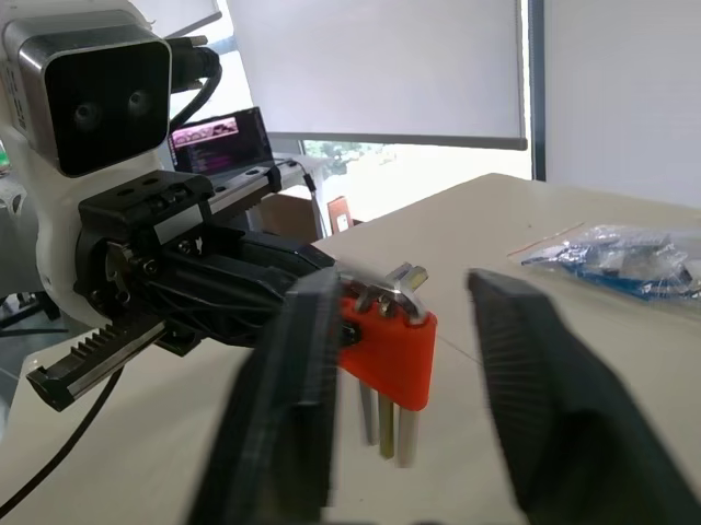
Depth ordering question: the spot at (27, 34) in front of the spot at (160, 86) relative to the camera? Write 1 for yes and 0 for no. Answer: 1
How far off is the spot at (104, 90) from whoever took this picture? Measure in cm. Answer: 12.6cm
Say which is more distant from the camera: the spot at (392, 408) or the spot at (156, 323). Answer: The spot at (156, 323)
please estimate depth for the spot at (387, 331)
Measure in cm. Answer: 10.7cm
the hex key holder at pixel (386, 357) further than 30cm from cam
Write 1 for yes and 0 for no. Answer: 0
